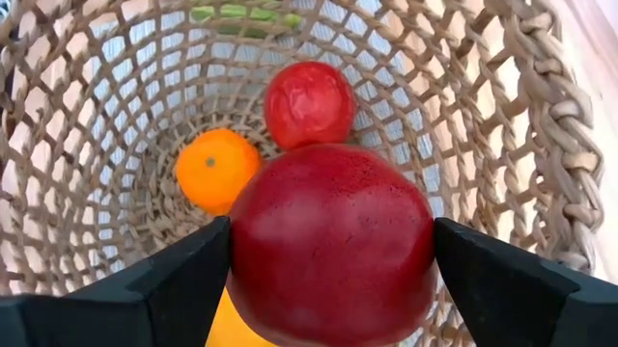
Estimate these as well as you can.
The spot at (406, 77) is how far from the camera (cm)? 25.1 centimeters, roughly.
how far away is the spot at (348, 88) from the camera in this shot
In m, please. That's 0.254 meters.
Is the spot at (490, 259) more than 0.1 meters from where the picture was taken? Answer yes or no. No.
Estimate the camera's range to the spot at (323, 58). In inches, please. Approximately 11.3 inches.
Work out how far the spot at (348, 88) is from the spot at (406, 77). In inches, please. About 1.8 inches.
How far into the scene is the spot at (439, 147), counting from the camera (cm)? Its depth is about 23.8 centimeters.
